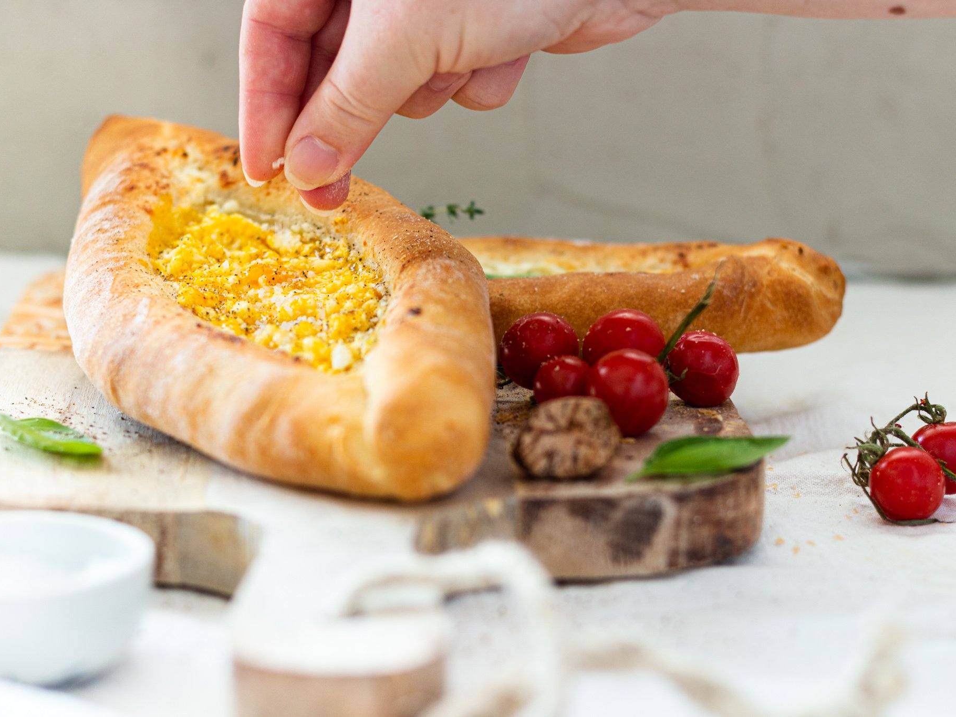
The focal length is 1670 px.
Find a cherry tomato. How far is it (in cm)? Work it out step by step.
Pixel: (630, 389)
Opposite edges: (605, 354), (655, 425)
Size in pixels = √((655 − 605)² + (425 − 354)²) = 87 px
Real size ≈ 3.1 cm
Depth = focal length × real size ÷ size in pixels = 1670 × 3.1 ÷ 87 = 59.5 cm
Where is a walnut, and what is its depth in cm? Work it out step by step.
Pixel: (567, 440)
Opposite edges: (512, 457), (615, 424)
Size in pixels = √((615 − 512)² + (457 − 424)²) = 108 px
Real size ≈ 3.7 cm
Depth = focal length × real size ÷ size in pixels = 1670 × 3.7 ÷ 108 = 57.2 cm
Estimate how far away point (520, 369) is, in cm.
67.4
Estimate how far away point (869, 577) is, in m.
0.579
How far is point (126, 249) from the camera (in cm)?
70.0
